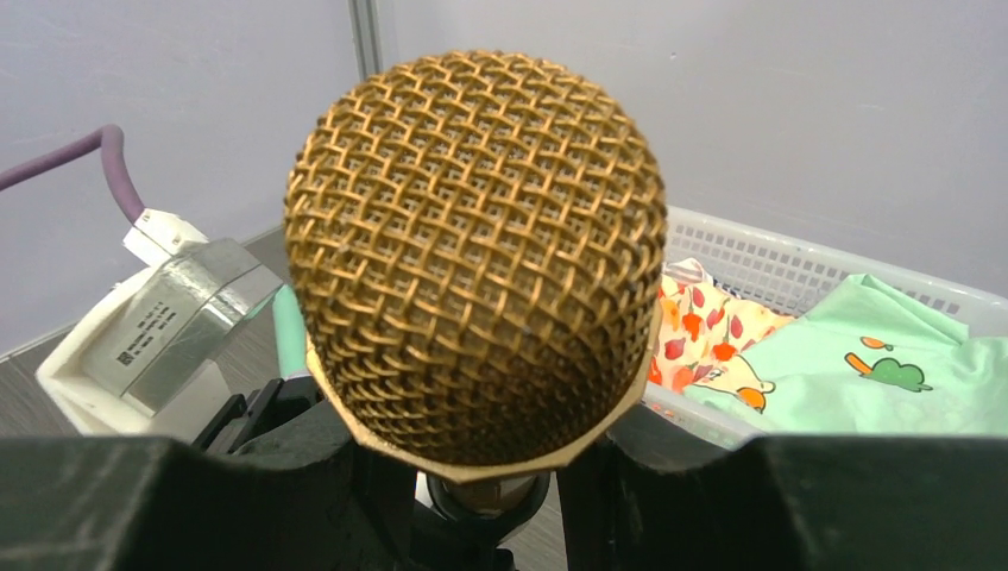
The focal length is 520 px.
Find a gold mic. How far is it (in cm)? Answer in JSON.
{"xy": [473, 205], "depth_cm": 6.2}
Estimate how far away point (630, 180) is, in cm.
6.4
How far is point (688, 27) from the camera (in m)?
0.541
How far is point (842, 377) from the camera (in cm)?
40.5
